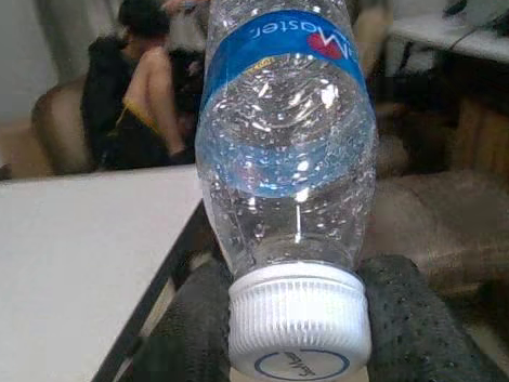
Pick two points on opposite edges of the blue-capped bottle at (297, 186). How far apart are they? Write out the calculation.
True size ≈ 4.3 cm
Edges: (204, 186), (373, 186)
Apparent size = 373 − 204 = 169 px
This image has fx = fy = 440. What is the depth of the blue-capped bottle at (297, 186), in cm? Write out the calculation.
Depth = focal length × true size / apparent size = 440 × 4.3 / 169 = 11.2 cm
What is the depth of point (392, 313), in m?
0.076
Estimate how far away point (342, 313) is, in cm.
7.8
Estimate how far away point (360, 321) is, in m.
0.080
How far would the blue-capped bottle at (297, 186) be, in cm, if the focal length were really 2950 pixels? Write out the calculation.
Depth = focal length × true size / apparent size = 2950 × 4.3 / 169 = 75.1 cm
